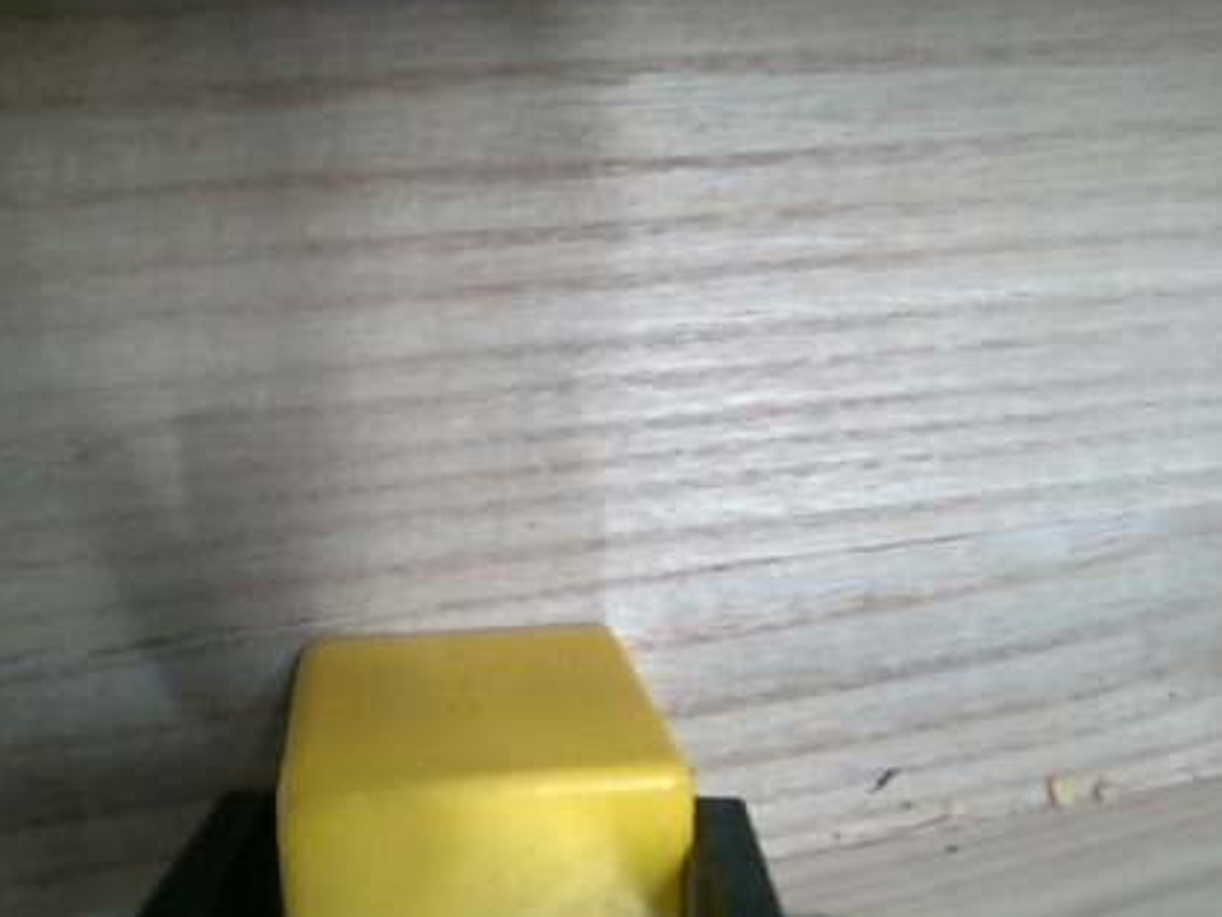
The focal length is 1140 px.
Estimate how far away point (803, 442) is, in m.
0.180
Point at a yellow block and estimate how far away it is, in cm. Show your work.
Pixel: (483, 792)
Opposite edges: (285, 894), (684, 875)
Size in the image = sqrt((684 - 285)**2 + (894 - 875)**2) = 399 px
Actual size ~ 4.8 cm
Distance from the camera = focal length * actual size / size in the image = 1140 * 4.8 / 399 = 13.7 cm
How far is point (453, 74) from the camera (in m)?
0.158
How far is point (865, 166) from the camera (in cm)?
17.1
